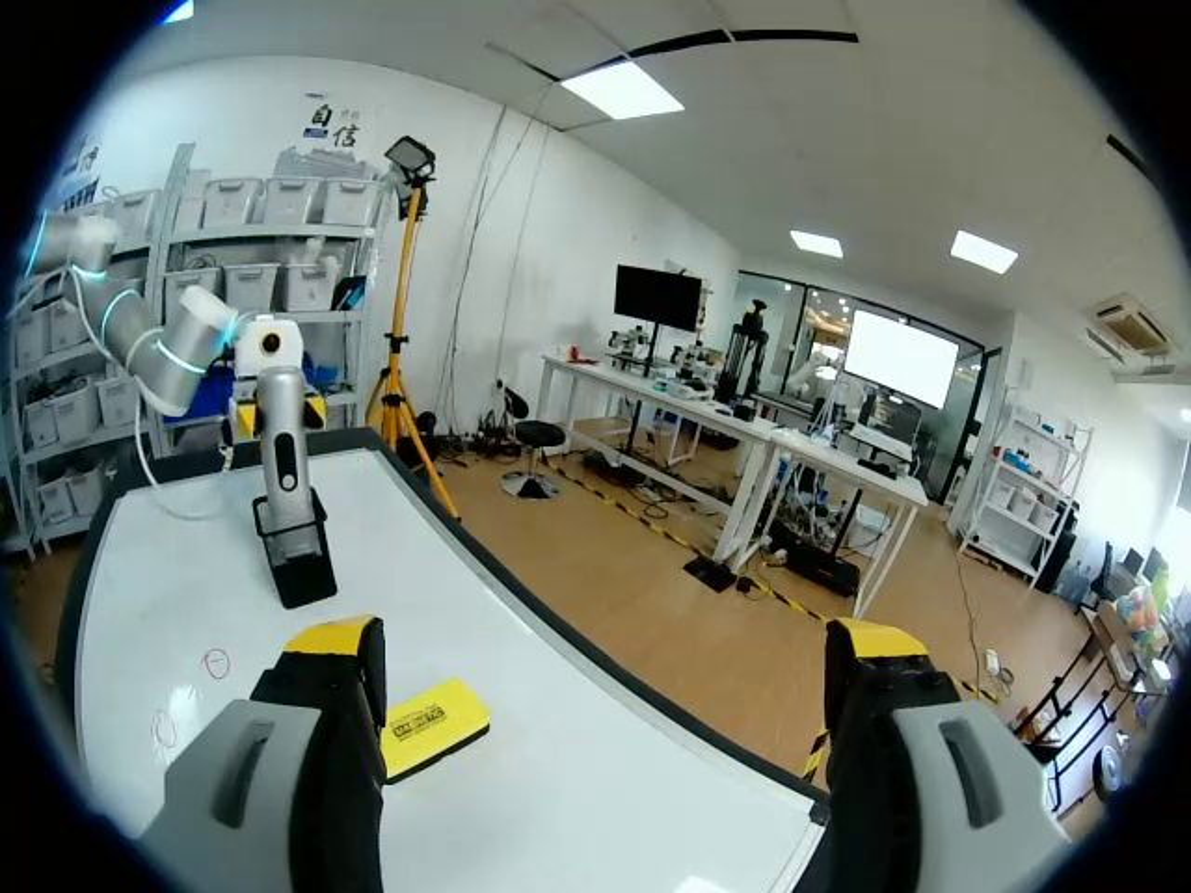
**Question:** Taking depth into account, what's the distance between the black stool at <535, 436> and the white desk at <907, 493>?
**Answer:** 1857 mm

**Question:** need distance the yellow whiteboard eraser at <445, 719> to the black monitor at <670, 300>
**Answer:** 2497 mm

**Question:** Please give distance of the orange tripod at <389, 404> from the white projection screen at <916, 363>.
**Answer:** 2598 mm

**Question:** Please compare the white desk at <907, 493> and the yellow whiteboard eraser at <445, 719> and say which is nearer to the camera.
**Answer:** the yellow whiteboard eraser

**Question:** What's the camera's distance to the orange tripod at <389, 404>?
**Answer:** 1668 mm

